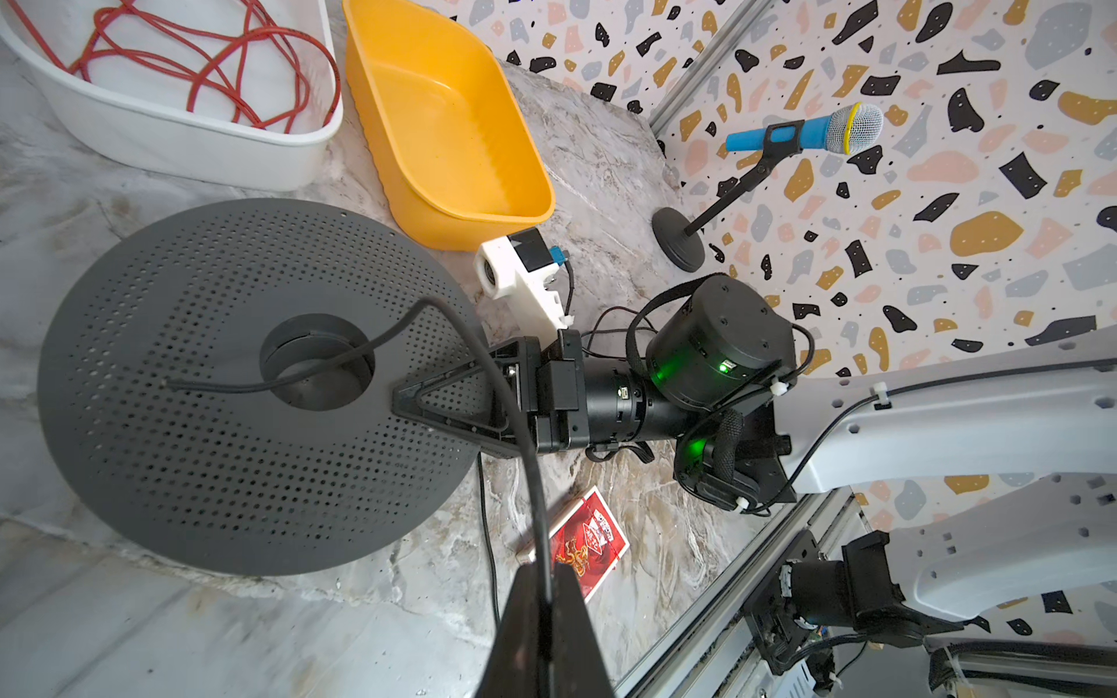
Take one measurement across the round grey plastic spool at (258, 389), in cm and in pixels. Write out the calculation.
Physical span ≈ 18.6 cm
Opposite edges: (250, 575), (268, 199)
Apparent span = √((268 - 250)² + (575 - 199)²) = 376 px
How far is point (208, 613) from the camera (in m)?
0.205
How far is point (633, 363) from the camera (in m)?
0.268
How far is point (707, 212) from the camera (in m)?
0.616
